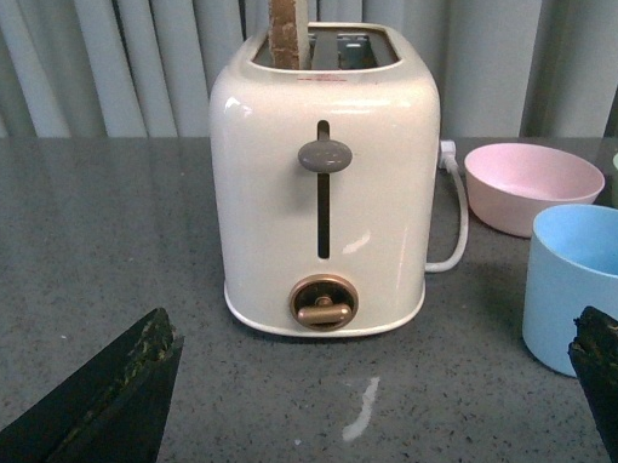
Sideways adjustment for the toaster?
Approximately 0.8cm to the left.

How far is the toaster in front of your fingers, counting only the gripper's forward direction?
12.1cm in the pointing direction.

